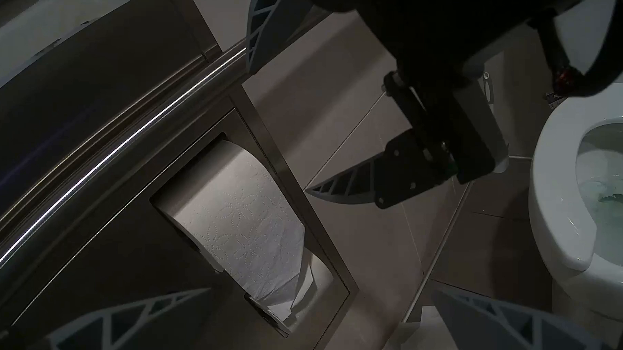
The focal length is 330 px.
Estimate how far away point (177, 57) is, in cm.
36.0
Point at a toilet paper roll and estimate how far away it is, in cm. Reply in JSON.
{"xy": [225, 203], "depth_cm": 38.5}
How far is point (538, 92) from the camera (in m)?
0.992
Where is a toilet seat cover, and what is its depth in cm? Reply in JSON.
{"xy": [551, 182], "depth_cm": 55.1}
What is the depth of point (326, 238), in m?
0.618
